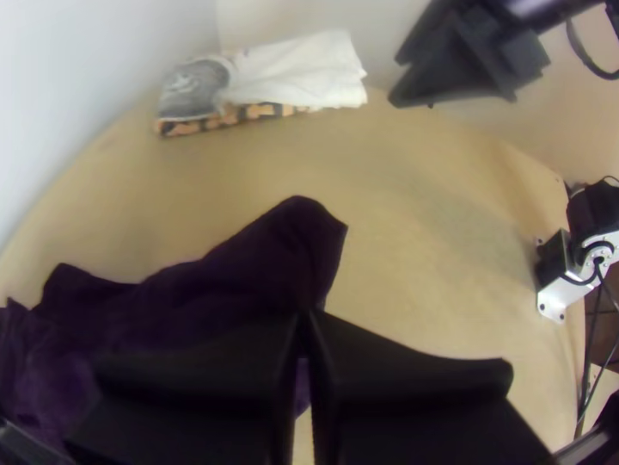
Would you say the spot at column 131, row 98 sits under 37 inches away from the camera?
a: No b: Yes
b: Yes
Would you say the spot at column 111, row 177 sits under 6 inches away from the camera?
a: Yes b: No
b: No
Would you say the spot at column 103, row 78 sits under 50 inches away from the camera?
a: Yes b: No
a: Yes
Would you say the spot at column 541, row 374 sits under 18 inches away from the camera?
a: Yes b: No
a: Yes
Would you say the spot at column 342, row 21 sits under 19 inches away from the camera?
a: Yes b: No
b: No
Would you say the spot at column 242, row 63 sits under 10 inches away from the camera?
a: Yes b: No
b: No
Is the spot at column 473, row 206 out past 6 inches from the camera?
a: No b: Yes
b: Yes
